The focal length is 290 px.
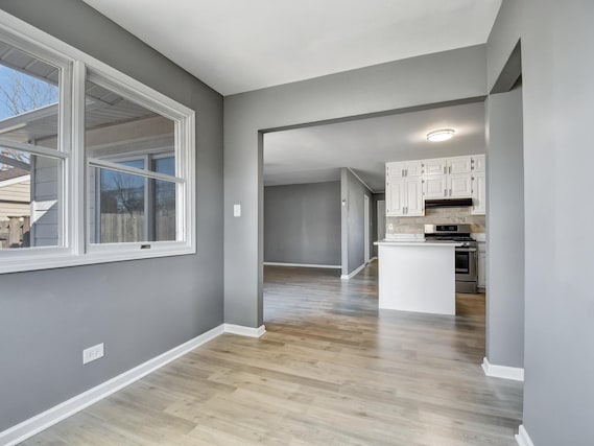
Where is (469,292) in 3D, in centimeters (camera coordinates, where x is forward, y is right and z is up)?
(546, 312, -127)

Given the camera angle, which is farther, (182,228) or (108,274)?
(182,228)

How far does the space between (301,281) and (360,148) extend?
3.05m

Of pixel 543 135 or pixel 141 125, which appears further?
pixel 141 125

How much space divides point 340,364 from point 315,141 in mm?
3341

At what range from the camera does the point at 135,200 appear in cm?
232

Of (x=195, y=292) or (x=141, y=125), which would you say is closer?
(x=141, y=125)

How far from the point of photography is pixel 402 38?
230cm

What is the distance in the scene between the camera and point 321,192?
29.3 ft

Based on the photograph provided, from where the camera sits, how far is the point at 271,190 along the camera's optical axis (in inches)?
374

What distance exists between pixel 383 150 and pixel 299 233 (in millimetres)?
4378

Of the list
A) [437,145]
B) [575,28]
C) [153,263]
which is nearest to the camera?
[575,28]

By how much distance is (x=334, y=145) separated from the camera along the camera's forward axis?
4.98 m

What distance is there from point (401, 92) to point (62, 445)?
3.36 m

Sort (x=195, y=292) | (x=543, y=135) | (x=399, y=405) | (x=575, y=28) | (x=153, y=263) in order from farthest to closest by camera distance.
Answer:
(x=195, y=292) > (x=153, y=263) > (x=399, y=405) > (x=543, y=135) > (x=575, y=28)

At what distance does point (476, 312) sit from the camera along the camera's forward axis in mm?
4144

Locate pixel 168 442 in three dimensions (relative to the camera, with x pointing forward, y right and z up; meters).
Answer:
(1.54, -0.70, -1.18)

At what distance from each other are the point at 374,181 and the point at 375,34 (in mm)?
6656

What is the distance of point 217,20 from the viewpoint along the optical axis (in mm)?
2050

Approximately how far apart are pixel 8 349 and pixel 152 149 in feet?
5.50

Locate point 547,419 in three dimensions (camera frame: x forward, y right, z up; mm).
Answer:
(1344, 1105, -869)

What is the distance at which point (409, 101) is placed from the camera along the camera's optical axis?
2.58 meters

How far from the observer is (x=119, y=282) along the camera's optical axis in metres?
2.06
